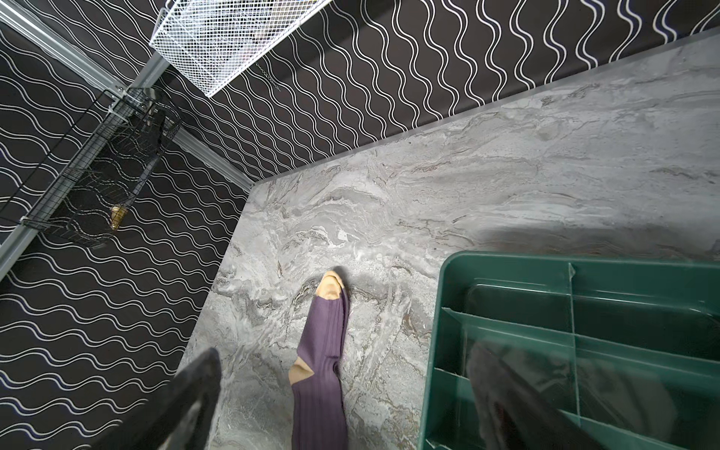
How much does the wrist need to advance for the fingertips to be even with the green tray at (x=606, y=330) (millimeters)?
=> 119
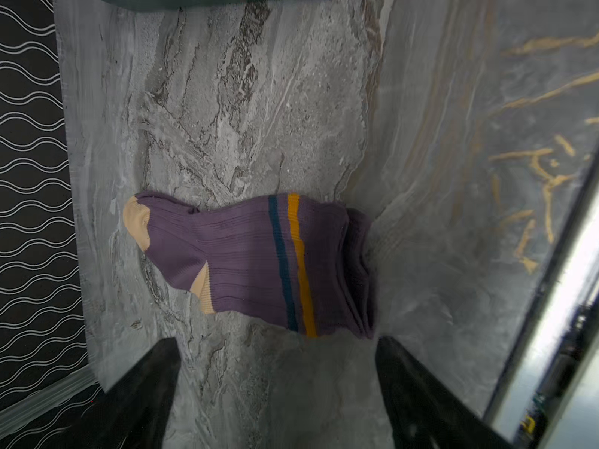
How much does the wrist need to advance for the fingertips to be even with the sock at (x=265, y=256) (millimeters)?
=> 110
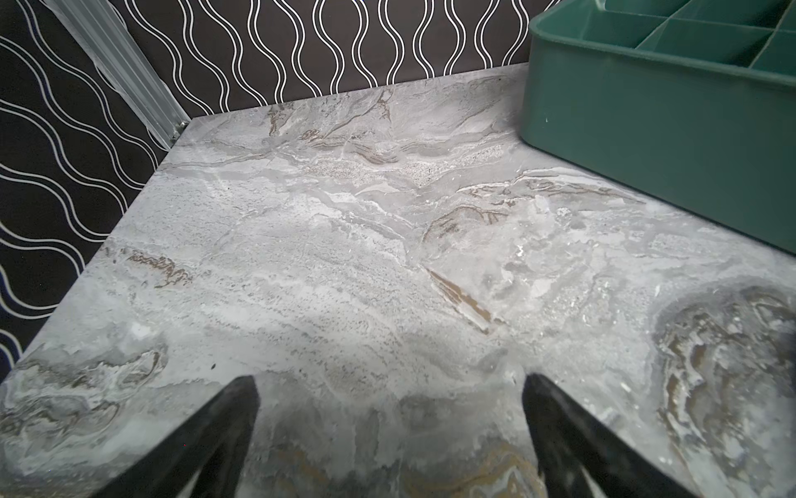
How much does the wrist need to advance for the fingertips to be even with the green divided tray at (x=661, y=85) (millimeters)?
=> 111
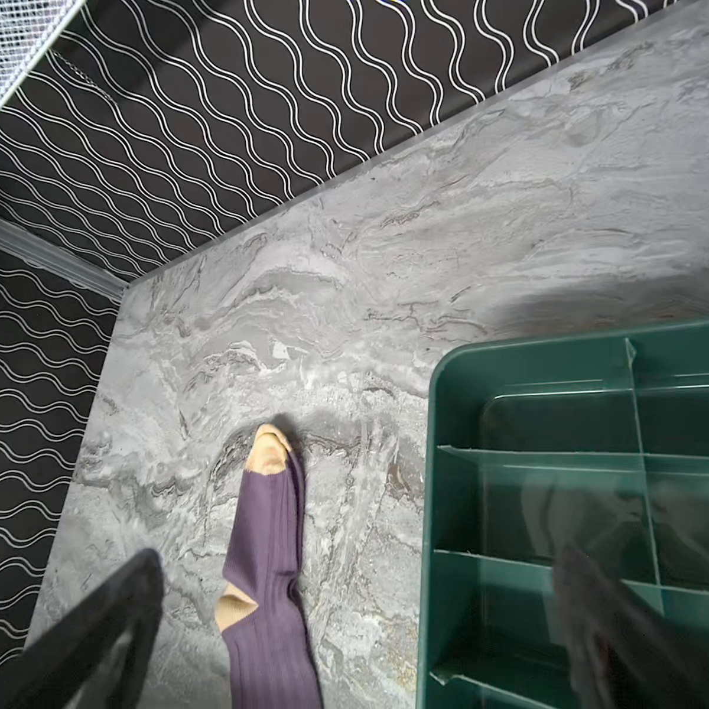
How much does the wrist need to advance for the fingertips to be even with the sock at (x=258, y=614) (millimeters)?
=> 177
